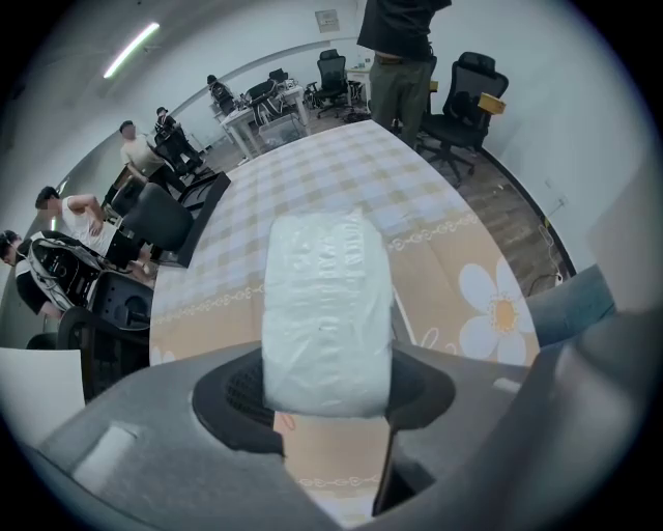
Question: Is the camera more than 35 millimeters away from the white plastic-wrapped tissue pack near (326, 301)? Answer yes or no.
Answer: yes

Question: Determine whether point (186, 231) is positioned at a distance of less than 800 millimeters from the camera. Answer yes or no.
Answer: yes

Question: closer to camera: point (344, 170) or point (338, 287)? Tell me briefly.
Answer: It's point (338, 287).

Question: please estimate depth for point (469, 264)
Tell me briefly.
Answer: Approximately 188 millimeters.

